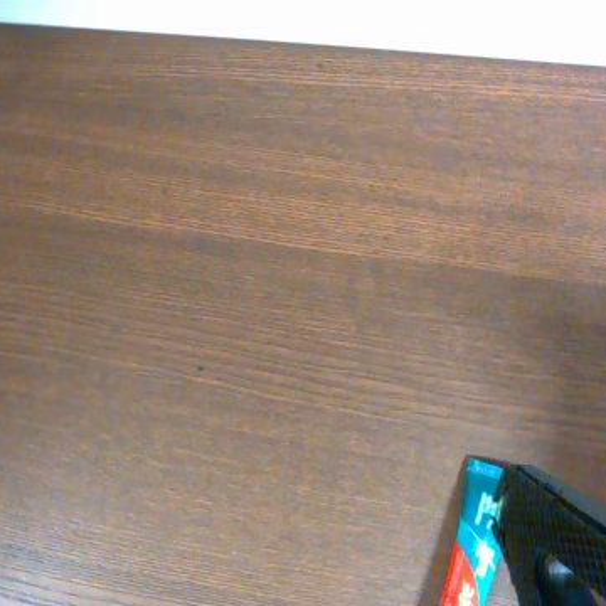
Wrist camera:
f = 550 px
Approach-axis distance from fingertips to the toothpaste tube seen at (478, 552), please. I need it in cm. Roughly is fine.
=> 15 centimetres
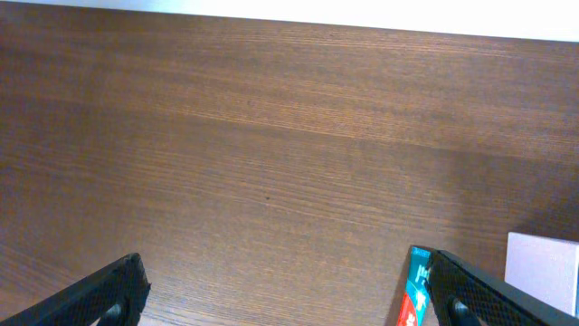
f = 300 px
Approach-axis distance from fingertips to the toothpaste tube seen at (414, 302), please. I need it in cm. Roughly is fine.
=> 15 centimetres
